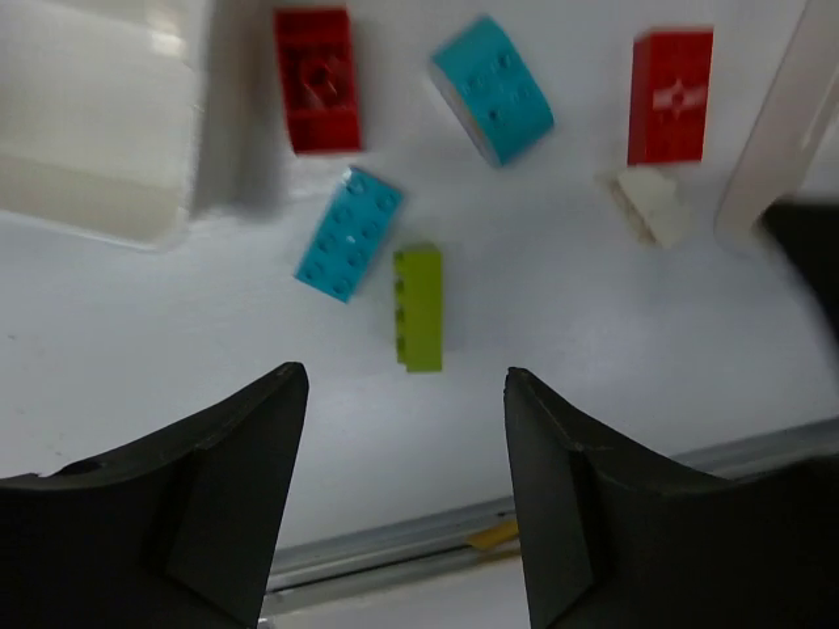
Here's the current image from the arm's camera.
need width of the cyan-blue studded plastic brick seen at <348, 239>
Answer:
Approx. 0.03 metres.
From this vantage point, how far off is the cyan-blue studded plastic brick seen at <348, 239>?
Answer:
Approx. 0.27 metres.
